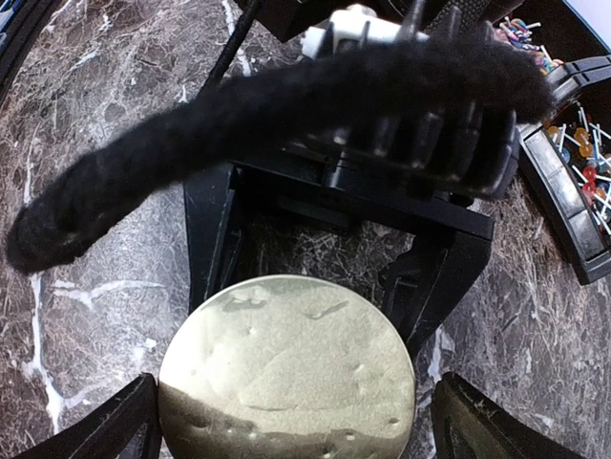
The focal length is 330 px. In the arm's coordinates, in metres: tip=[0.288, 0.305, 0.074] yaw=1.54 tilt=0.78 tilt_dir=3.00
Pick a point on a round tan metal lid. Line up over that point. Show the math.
Round tan metal lid: pixel (287, 367)
Where the gripper would land: (297, 396)
Gap right in the image: about -0.003 m
Gap up in the image: about 0.010 m
Image right, in the arm's axes = (cos(yaw), sin(yaw)) = (cos(1.54), sin(1.54)) = (0.031, 1.000)
Image up, in the arm's axes = (-sin(yaw), cos(yaw)) = (-1.000, 0.031)
Move = gap right * image right + gap up * image up = -0.003 * (0.031, 1.000) + 0.010 * (-1.000, 0.031) = (-0.010, -0.003) m
New position = tip + move = (0.288, 0.305) + (-0.010, -0.003) = (0.278, 0.302) m
Distance to move = sqrt((-0.010)^2 + (-0.003)^2) = 0.010 m
Lined up before moving (within 0.02 m)? 0.010 < 0.02, so yes
